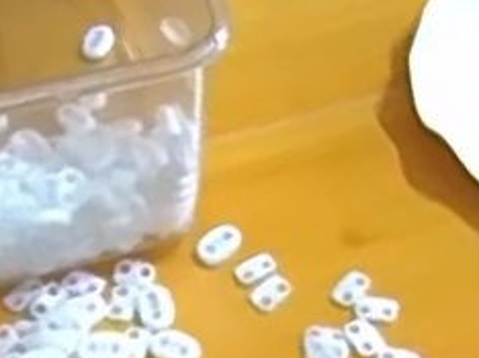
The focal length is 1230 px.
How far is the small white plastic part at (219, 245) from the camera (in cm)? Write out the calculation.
Endpoints: (198, 261), (240, 229)
Physical size ≈ 2.5 cm
Size in the image = √((240 − 198)² + (261 − 229)²) = 53 px
Depth = focal length × physical size ÷ size in the image = 1230 × 2.5 ÷ 53 = 58.0 cm
